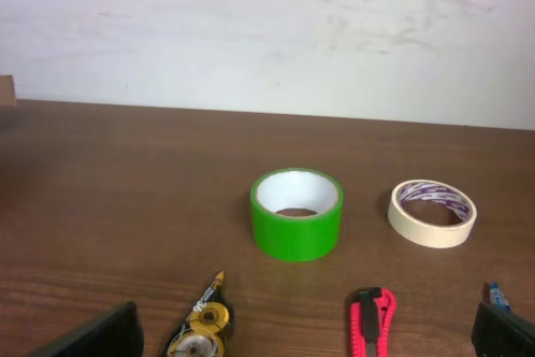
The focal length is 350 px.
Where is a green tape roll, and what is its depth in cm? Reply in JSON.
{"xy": [295, 238], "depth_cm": 31.4}
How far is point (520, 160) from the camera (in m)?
0.517
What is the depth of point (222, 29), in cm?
54.3
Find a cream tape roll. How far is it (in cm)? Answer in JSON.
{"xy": [434, 236], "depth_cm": 34.8}
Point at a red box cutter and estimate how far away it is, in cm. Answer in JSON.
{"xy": [372, 308], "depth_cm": 28.0}
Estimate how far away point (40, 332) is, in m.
0.261
